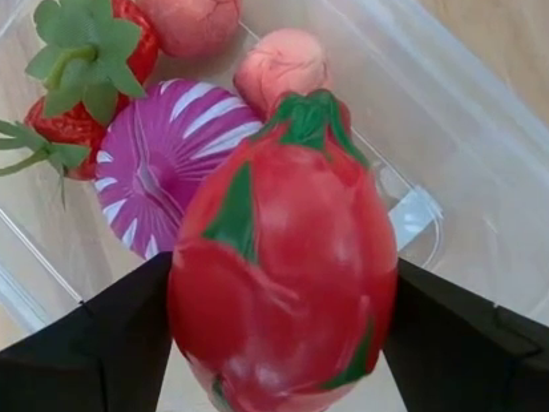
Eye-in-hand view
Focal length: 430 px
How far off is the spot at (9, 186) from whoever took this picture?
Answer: Maybe 15.8 cm.
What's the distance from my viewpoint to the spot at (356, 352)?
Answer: It's roughly 7.6 cm from the lens.
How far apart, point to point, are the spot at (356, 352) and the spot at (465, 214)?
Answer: ~9.0 cm
